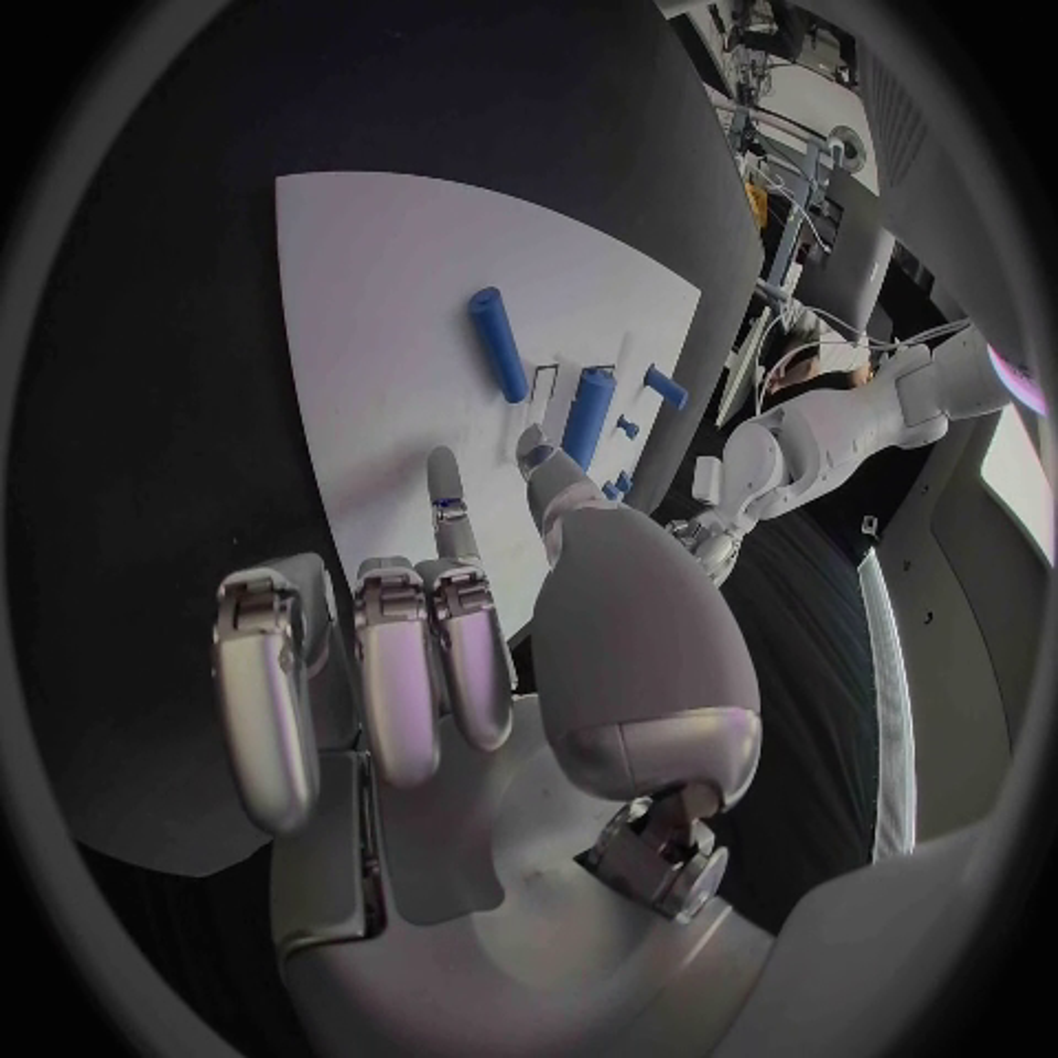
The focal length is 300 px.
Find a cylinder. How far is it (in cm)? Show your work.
Position in the image: (499, 344)
Opposite edges: (480, 292), (515, 403)
Size in the image = sqrt((515 - 480)^2 + (403 - 292)^2) = 116 px
Physical size ≈ 5.0 cm
Depth = focal length * physical size / size in the image = 300 * 5.0 / 116 = 12.9 cm
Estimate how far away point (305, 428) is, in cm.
9.3
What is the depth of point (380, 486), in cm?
13.4
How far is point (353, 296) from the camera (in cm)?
8.3
